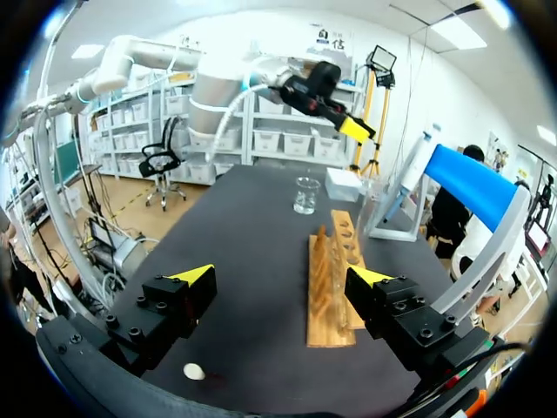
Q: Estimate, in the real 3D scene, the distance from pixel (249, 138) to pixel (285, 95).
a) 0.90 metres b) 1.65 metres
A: b
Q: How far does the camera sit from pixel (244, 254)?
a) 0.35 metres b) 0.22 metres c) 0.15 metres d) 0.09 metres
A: a
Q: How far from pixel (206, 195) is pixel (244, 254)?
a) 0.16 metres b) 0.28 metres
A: b
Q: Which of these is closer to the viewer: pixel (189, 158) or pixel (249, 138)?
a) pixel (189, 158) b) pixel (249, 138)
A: b
